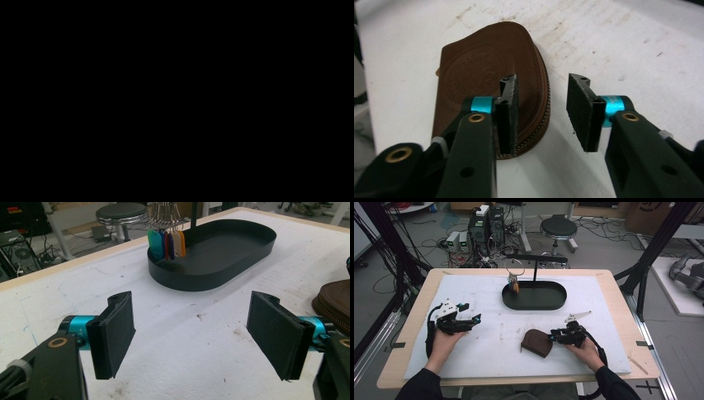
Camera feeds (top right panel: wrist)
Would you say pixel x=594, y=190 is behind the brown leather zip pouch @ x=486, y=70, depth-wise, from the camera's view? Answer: No
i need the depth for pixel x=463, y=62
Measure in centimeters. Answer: 14.4 centimeters
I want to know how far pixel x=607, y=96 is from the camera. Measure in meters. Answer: 0.083 meters
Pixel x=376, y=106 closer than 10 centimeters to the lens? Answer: No
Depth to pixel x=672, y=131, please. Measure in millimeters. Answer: 102 millimeters
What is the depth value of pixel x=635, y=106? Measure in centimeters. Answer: 11.4 centimeters
